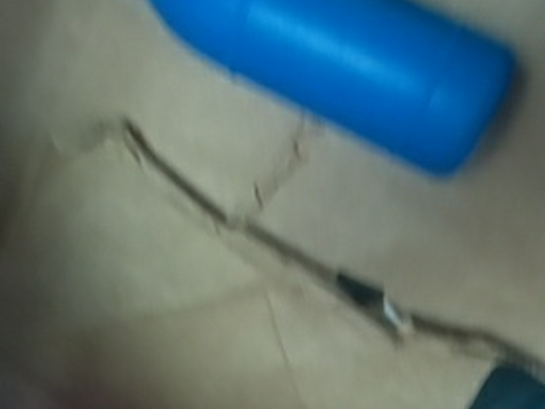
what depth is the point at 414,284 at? approximately 17.0 centimetres
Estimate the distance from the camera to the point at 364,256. approximately 17.1 centimetres
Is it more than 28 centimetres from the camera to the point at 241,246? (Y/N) N
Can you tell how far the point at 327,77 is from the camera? approximately 13.8 centimetres
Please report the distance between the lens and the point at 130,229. approximately 18.3 centimetres
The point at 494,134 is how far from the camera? approximately 15.6 centimetres
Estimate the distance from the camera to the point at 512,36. approximately 15.0 centimetres
